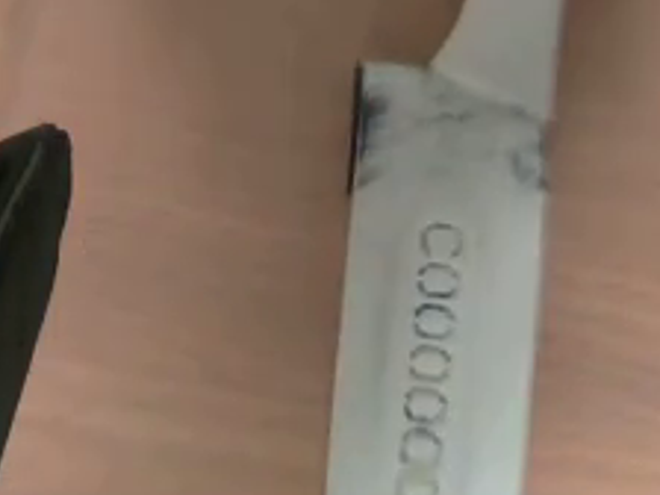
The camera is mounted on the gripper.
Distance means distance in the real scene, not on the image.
What is the distance between the spot at pixel 257,204 and the spot at pixel 419,119, measured point to point?
approximately 46mm

What is the true 3D distance from the spot at pixel 293,263 to the spot at pixel 408,104?
approximately 48mm

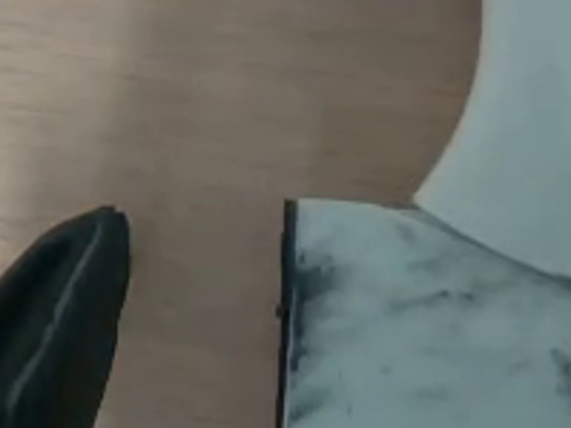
What is the distance between the spot at pixel 308,377 and the spot at pixel 408,90, measured point to point?
approximately 54mm

What is the true 3D distance from the spot at pixel 380,107 to the spot at pixel 271,101?
approximately 18mm

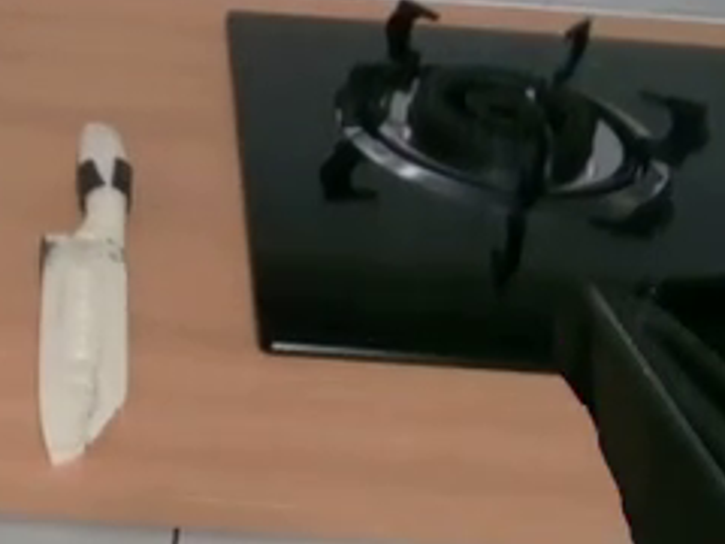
What is the distance between the spot at pixel 267,515 and the spot at pixel 370,324, measured point to point?
approximately 134mm

What is the true 3D distance from the spot at pixel 617,134 to the spot at pixel 134,243?
approximately 350mm

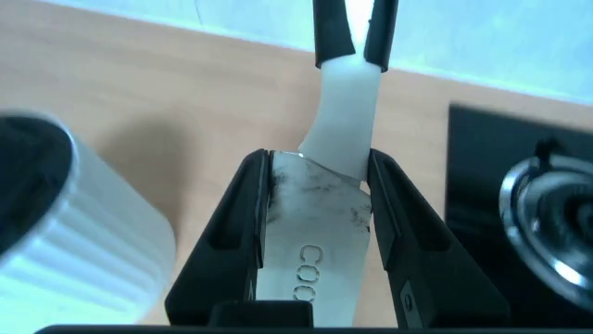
What is the distance between the spot at pixel 560,107 and the spot at pixel 40,144, measured point to point?
approximately 722mm

What is the true 3D distance from the spot at pixel 548,288 to the spot at pixel 212,184?
approximately 470mm

